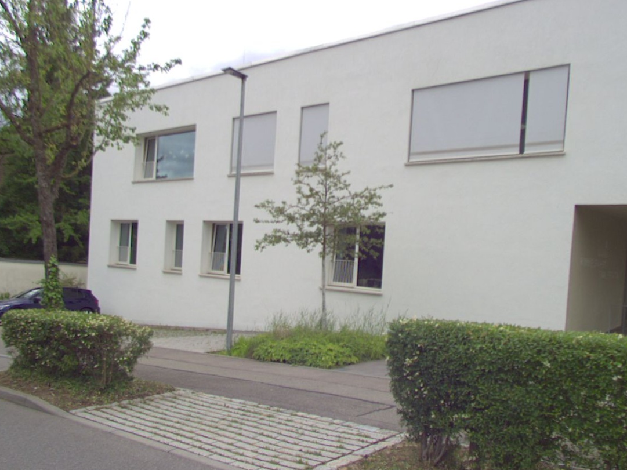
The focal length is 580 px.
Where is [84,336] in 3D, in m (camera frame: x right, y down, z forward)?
(-2.90, 1.25, 7.22)

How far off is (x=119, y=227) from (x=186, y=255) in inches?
212

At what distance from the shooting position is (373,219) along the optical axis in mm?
13305

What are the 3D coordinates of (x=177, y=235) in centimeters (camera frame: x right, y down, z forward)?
(-522, 1, 2218)

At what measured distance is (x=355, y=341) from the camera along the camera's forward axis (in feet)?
37.6

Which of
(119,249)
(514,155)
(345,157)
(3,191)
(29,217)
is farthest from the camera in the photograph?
(3,191)

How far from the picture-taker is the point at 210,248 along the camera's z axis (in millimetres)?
20528

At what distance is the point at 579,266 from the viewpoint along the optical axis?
1285 centimetres

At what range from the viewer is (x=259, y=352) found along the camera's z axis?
37.1 ft

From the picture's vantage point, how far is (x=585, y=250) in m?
13.2

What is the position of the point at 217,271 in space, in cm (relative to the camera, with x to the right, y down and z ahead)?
(-338, 124, 2016)

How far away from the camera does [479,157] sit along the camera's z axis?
1375 centimetres

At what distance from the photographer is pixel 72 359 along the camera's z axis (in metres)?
7.60

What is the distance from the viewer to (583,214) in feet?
42.3

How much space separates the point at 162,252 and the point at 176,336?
5.71 m

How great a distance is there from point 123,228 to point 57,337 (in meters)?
17.9

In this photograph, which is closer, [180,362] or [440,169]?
[180,362]

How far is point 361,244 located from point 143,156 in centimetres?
1335

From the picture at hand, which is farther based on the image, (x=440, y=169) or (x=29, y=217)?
(x=29, y=217)

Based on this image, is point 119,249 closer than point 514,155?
No

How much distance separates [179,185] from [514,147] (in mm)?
12204

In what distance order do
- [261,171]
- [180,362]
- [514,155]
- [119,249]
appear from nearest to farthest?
1. [180,362]
2. [514,155]
3. [261,171]
4. [119,249]

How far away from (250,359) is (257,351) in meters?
0.22
